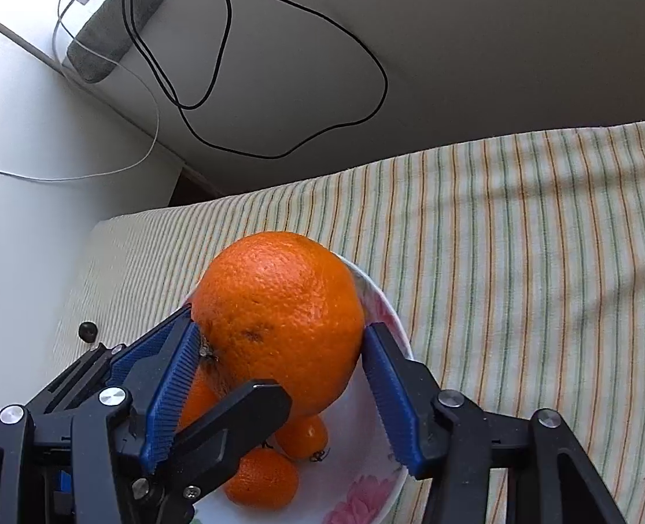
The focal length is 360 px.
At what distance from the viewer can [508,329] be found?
144 mm

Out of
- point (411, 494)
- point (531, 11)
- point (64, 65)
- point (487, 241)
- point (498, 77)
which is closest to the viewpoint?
point (411, 494)

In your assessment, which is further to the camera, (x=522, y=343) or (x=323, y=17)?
(x=323, y=17)

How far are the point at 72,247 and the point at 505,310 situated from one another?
558mm

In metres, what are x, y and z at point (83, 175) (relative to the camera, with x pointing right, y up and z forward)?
(-0.378, 0.135, 0.462)

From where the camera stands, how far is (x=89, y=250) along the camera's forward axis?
0.434 m

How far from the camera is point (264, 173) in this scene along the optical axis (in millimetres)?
606

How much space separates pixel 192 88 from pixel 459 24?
1.154ft

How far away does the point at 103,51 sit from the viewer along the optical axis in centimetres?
35.6

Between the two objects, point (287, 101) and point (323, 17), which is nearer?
point (323, 17)

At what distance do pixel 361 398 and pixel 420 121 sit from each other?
38.6 cm

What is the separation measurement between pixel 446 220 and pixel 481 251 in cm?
2.7

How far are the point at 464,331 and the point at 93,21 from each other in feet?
1.716

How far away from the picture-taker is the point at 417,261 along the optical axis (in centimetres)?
18.2

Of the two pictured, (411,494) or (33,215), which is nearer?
(411,494)

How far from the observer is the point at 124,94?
0.445 m

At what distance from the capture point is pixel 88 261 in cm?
42.4

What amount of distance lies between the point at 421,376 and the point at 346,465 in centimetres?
8.2

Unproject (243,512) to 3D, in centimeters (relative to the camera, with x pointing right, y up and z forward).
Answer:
(-3.8, -13.8, 15.6)

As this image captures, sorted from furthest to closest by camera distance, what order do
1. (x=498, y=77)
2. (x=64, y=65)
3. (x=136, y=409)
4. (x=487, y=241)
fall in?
1. (x=64, y=65)
2. (x=498, y=77)
3. (x=487, y=241)
4. (x=136, y=409)

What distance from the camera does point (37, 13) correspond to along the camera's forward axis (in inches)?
13.03

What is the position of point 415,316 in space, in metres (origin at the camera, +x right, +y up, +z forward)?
(0.046, -0.027, 0.172)

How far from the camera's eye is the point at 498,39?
0.286 metres
